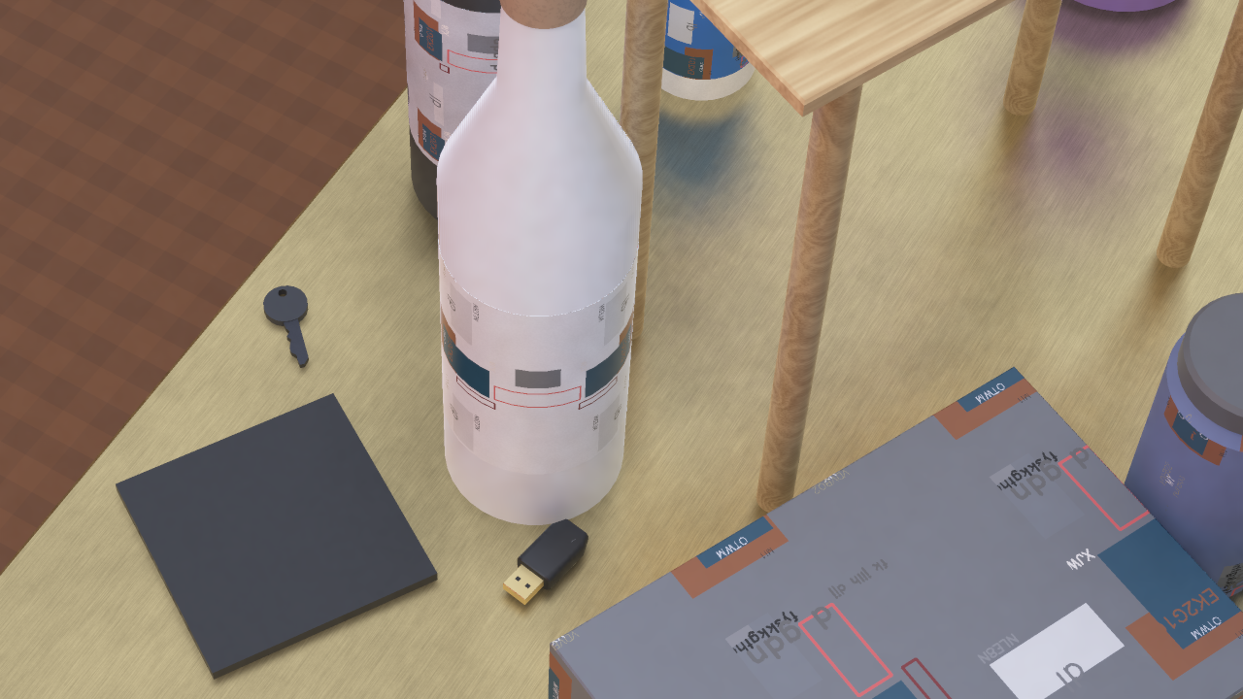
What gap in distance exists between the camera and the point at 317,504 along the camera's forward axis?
1.130 meters

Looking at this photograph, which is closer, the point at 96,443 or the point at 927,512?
the point at 927,512

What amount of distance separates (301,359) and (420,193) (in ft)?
0.331

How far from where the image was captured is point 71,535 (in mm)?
1123

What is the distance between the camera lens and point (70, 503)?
1.132m

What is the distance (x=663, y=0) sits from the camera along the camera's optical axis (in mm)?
1013

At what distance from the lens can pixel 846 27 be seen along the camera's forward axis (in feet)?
2.992

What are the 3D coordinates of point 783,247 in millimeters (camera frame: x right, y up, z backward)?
(73, 46, -1222)

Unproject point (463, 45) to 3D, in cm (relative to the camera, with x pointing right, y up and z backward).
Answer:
(-6.5, 12.5, -111.4)

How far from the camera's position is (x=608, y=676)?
3.353ft

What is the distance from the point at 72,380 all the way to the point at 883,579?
1.216 m

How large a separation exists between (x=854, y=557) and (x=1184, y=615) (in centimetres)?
12.8

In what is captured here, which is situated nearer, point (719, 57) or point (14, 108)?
point (719, 57)

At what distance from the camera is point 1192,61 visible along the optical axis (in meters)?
1.294

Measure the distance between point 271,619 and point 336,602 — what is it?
27 mm

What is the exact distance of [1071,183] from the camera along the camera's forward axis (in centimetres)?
124.9

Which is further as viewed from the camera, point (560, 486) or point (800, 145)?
point (800, 145)
